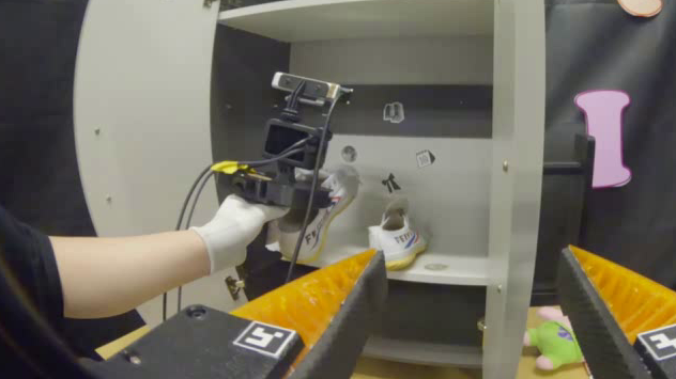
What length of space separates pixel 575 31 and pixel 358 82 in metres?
0.629

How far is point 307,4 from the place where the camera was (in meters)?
0.452

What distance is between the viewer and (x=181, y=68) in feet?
1.589

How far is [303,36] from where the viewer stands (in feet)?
2.259

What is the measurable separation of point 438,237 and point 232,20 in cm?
65.2

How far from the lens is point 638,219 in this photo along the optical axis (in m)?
0.722

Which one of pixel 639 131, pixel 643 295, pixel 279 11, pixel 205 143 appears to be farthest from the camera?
pixel 639 131

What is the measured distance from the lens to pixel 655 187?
0.672 meters

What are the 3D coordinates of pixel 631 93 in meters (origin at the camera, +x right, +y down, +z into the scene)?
(0.780, -0.274, 0.639)

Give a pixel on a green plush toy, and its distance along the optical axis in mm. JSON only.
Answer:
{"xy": [556, 345], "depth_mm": 573}

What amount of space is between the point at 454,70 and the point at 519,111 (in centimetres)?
56.2

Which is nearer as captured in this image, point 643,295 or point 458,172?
point 643,295

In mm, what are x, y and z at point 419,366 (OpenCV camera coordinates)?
(125, 436, 636)

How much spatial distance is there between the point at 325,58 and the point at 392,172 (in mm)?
335

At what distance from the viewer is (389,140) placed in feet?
2.406

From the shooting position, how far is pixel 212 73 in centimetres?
55.6

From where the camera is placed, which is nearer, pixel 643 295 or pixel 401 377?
pixel 643 295

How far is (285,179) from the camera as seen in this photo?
0.436 meters
